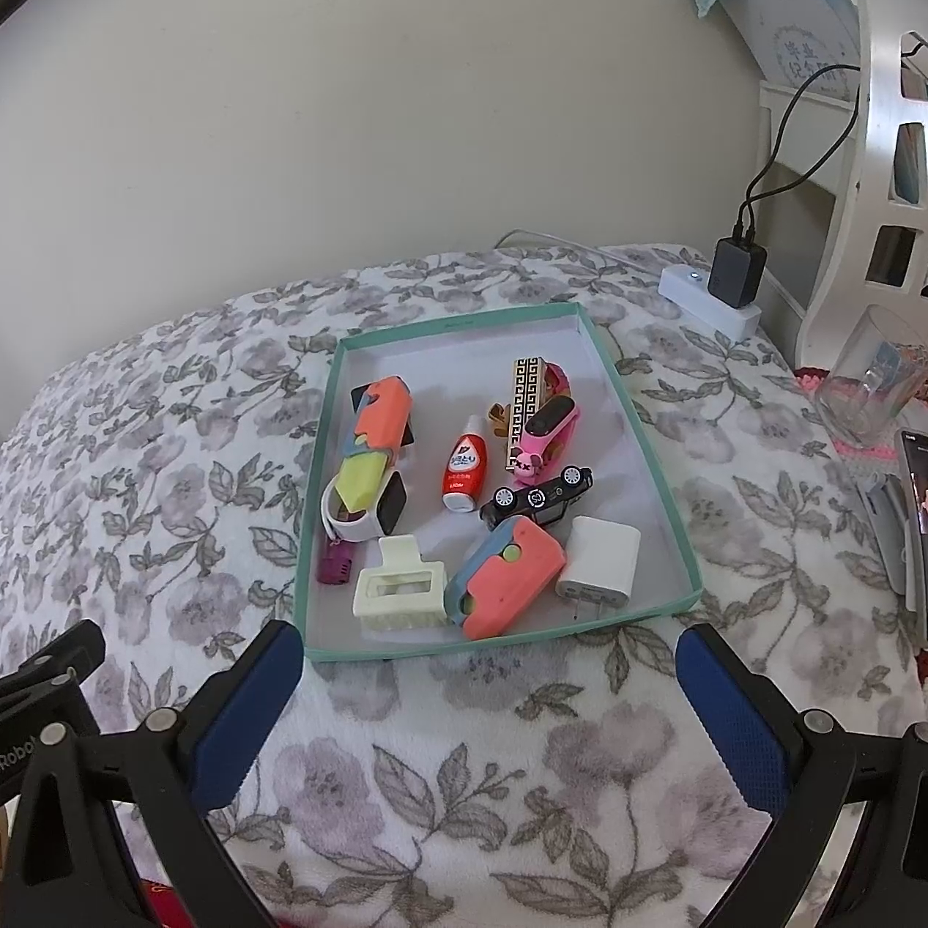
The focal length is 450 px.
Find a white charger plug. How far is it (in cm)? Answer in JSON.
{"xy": [600, 562], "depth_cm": 23.8}
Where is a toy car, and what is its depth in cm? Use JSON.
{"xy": [537, 498], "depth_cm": 26.3}
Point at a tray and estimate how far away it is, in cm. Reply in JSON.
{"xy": [654, 460], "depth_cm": 27.4}
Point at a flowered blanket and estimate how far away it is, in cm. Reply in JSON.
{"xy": [112, 489], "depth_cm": 35.8}
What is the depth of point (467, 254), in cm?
53.5
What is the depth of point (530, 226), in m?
0.539
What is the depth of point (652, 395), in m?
0.350
